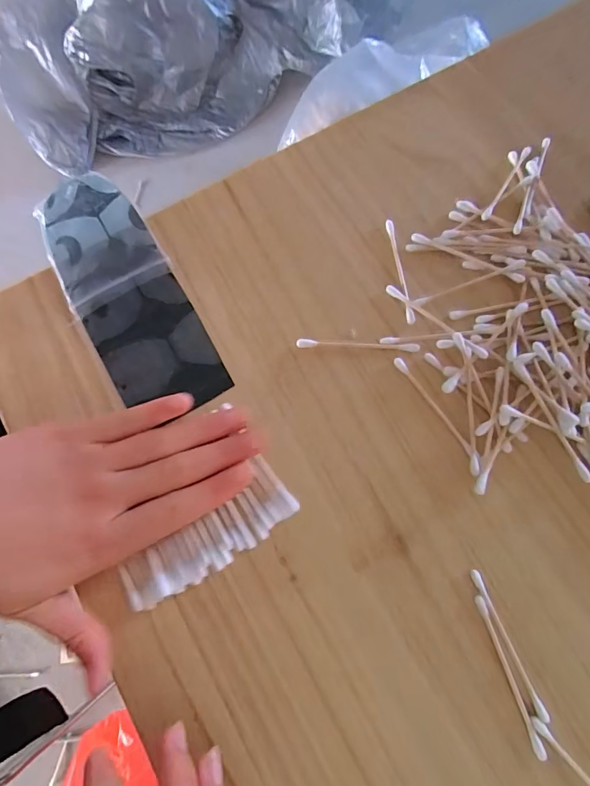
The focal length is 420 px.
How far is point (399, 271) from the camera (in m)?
0.259
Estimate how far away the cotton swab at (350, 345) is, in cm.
24.8
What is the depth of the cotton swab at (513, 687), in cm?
20.4
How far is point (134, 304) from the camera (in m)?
0.258
